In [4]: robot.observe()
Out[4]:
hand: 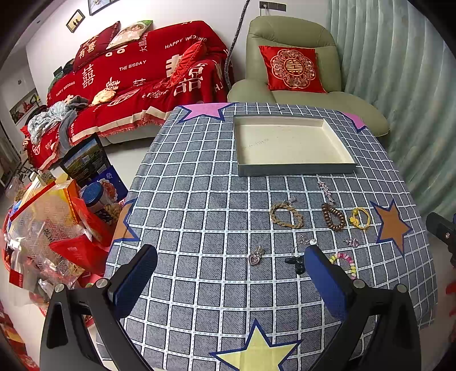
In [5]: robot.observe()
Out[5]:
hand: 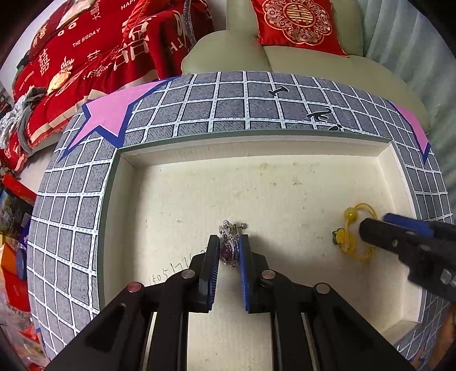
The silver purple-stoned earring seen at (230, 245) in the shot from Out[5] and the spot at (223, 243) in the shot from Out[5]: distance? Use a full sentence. The vector from the silver purple-stoned earring seen at (230, 245) in the shot from Out[5] to the spot at (223, 243) in the shot from Out[5] has a length of 0.6 cm.
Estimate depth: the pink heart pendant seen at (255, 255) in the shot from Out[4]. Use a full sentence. The distance between the lens and the pink heart pendant seen at (255, 255) in the shot from Out[4] is 26.4 cm.
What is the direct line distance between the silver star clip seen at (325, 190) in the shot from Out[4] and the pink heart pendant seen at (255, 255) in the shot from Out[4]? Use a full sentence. Taking depth into account, the silver star clip seen at (325, 190) in the shot from Out[4] and the pink heart pendant seen at (255, 255) in the shot from Out[4] are 20.3 cm apart.
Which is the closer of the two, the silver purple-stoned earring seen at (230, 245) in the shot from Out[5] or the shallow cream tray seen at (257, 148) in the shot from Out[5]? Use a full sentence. For the silver purple-stoned earring seen at (230, 245) in the shot from Out[5] versus the shallow cream tray seen at (257, 148) in the shot from Out[5], closer to the camera is the silver purple-stoned earring.
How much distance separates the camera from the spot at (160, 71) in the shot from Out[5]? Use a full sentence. The depth of the spot at (160, 71) in the shot from Out[5] is 49.5 cm.
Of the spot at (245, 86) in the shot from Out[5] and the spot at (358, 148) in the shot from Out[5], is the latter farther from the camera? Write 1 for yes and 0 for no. 0
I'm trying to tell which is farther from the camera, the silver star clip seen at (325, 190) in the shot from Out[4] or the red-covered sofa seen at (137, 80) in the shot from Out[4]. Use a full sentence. Of the two, the silver star clip seen at (325, 190) in the shot from Out[4] and the red-covered sofa seen at (137, 80) in the shot from Out[4], the farther is the red-covered sofa.
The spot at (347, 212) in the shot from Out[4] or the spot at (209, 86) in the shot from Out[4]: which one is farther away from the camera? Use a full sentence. Of the pair the spot at (347, 212) in the shot from Out[4] and the spot at (209, 86) in the shot from Out[4], the one farther out is the spot at (209, 86) in the shot from Out[4].
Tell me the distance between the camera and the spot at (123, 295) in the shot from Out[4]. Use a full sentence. Seen from the camera, the spot at (123, 295) in the shot from Out[4] lies at a depth of 6.3 cm.
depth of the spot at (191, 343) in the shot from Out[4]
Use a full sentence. The distance from the camera to the spot at (191, 343) in the shot from Out[4] is 18.5 cm.
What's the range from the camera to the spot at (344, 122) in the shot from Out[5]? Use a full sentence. The camera sees the spot at (344, 122) in the shot from Out[5] at a depth of 17.9 cm.
